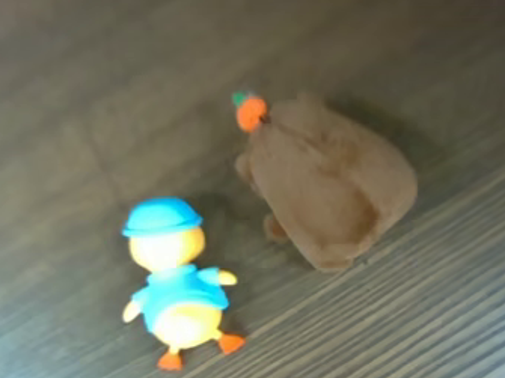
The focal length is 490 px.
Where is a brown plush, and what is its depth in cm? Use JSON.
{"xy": [330, 173], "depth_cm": 27.7}
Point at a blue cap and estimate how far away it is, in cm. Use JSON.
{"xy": [162, 217], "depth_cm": 32.1}
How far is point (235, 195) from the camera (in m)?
0.37
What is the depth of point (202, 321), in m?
0.32
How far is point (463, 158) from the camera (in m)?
0.35
